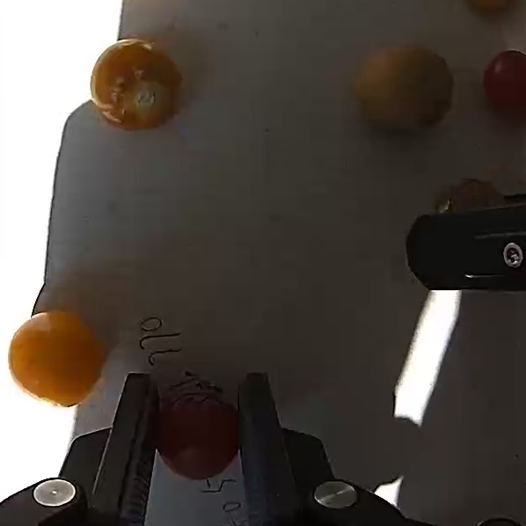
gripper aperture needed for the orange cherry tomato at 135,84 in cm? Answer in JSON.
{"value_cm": 2.2}
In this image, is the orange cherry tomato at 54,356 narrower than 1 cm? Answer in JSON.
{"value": false}
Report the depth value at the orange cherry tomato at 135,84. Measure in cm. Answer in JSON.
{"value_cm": 12.4}
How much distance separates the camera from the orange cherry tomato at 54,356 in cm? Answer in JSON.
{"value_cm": 11.3}
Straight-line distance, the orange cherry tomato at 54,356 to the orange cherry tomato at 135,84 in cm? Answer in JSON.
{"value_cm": 6.5}
